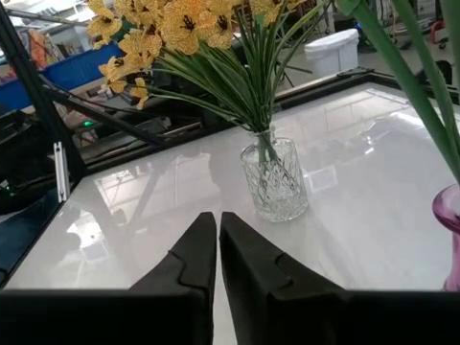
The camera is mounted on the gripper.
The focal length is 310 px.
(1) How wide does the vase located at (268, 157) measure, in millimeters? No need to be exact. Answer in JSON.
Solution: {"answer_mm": 62}
